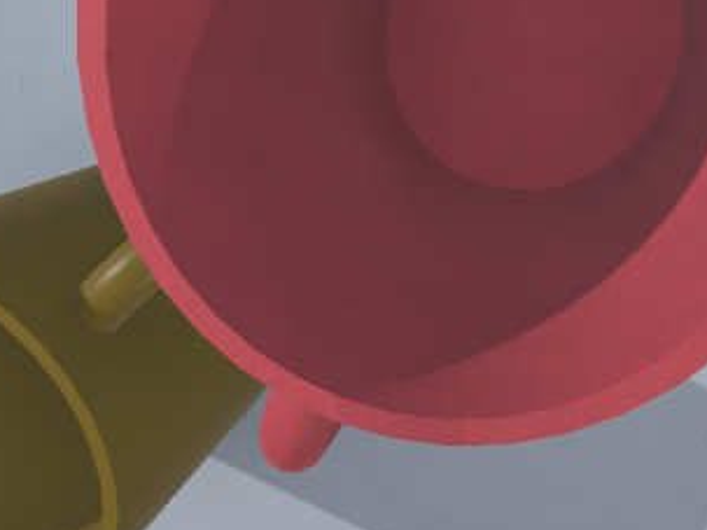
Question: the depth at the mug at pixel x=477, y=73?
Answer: Approximately 16.4 centimetres.

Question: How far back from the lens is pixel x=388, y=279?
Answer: Approximately 10.6 centimetres.

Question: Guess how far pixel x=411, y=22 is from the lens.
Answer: Approximately 16.5 centimetres.

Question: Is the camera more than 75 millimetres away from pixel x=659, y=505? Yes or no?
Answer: Yes.

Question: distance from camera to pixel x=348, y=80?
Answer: Approximately 14.2 centimetres.

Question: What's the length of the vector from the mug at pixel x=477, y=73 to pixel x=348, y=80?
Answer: Approximately 3.6 centimetres.

